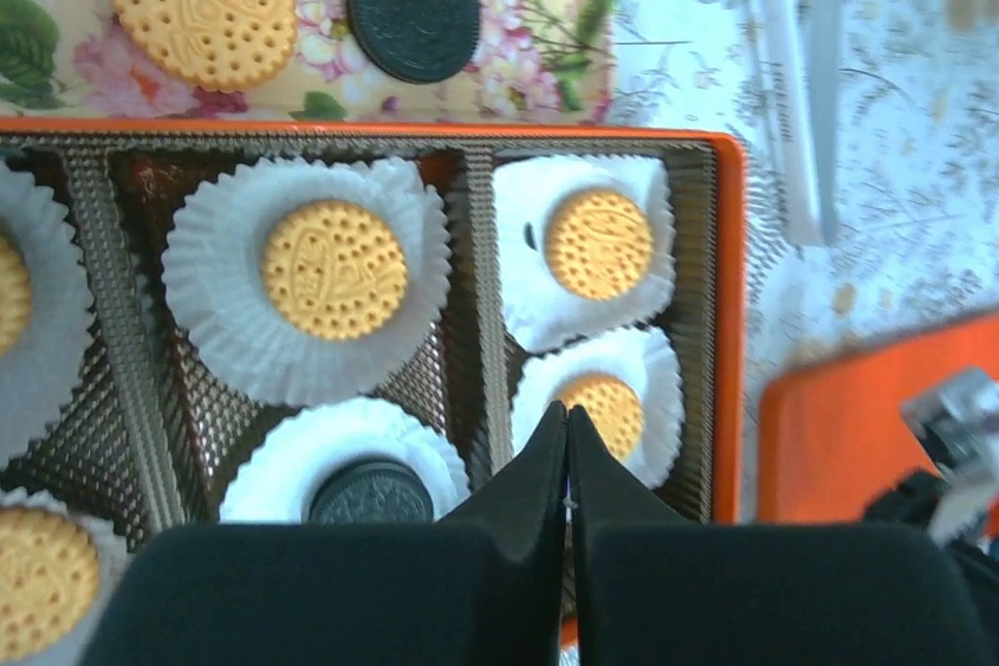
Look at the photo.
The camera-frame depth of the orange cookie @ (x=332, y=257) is 0.207 m.
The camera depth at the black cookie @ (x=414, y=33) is 0.209 m.
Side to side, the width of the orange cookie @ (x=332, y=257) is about 0.048 m.
